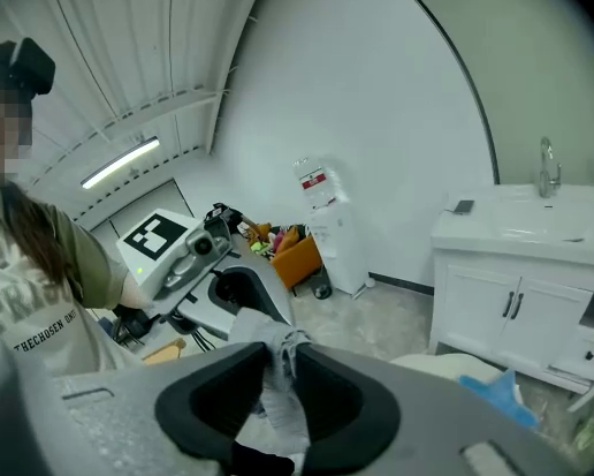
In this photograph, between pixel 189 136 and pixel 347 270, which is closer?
pixel 347 270

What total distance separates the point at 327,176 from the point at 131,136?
2670 mm

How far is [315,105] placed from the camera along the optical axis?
117.9 centimetres

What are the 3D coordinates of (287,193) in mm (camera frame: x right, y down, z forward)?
(-114, -552, 2124)

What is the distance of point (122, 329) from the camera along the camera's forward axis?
213.2cm

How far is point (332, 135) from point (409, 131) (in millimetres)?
566

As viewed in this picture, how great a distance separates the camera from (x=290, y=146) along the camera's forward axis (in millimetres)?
1645

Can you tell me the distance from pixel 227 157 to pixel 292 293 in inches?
106.08

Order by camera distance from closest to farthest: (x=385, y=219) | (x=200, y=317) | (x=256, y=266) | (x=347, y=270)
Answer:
1. (x=200, y=317)
2. (x=256, y=266)
3. (x=385, y=219)
4. (x=347, y=270)

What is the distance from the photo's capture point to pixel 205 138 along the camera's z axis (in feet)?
10.210

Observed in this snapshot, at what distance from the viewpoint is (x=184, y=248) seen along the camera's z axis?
15.2 centimetres

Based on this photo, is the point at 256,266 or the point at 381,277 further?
the point at 381,277

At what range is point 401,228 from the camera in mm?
1181

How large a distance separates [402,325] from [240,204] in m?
3.708

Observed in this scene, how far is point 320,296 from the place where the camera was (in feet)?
5.703

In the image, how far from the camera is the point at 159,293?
0.432 ft

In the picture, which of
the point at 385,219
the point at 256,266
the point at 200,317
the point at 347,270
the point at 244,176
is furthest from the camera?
the point at 244,176

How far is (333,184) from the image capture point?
143.8 centimetres

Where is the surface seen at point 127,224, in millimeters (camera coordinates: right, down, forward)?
(-3606, -413, 2753)

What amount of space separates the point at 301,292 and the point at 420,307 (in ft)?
4.053

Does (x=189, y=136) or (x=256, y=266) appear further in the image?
(x=189, y=136)

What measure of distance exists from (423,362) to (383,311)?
65.1 cm

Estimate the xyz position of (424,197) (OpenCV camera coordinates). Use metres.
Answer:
(0.768, -0.256, 0.951)
